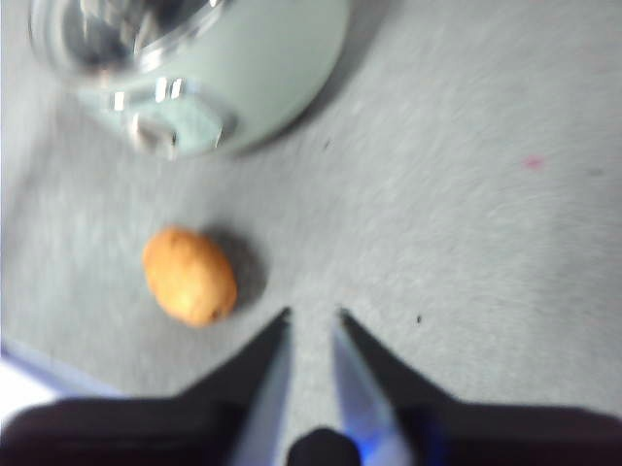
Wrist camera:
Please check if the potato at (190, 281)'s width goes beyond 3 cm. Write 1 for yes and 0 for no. 1
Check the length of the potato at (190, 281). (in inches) 3.3 in
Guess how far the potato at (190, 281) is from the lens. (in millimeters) 327 mm
